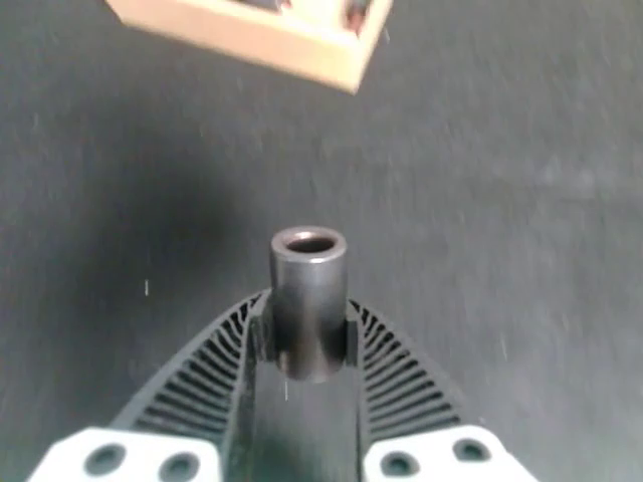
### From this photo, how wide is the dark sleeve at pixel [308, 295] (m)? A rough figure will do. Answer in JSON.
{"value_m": 0.02}

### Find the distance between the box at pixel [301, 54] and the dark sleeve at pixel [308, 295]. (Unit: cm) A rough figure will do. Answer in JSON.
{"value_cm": 18}

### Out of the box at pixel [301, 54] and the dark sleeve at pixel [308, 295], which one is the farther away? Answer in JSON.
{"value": "box"}

